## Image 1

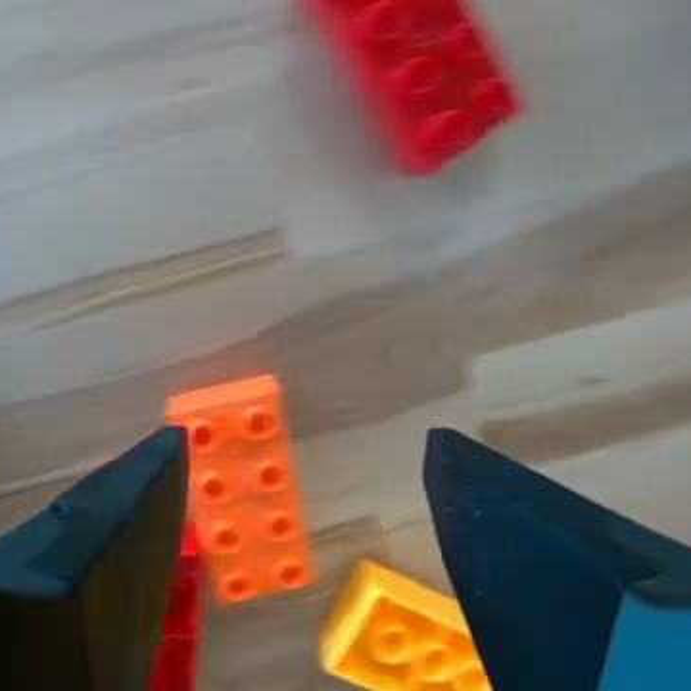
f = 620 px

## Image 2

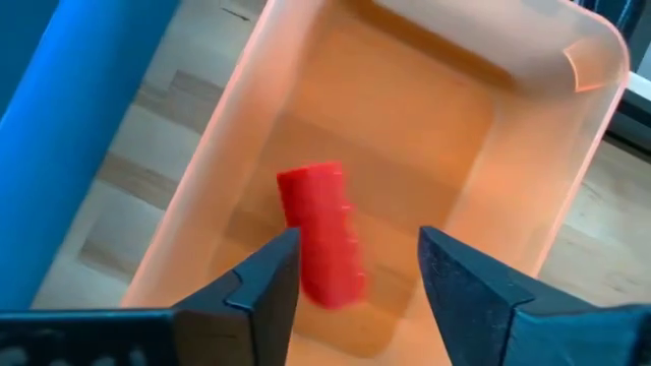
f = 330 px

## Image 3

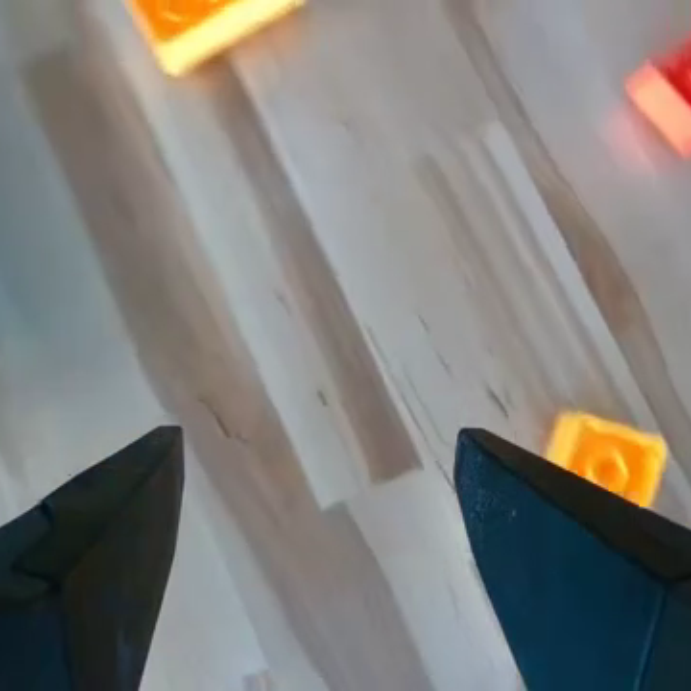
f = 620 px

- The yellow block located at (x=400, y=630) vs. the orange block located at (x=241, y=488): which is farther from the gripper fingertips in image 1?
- the yellow block
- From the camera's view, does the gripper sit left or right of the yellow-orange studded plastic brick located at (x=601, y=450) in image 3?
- left
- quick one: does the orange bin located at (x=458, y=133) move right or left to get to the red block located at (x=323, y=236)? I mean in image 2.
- left
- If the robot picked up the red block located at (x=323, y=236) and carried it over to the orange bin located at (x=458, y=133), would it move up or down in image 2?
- up
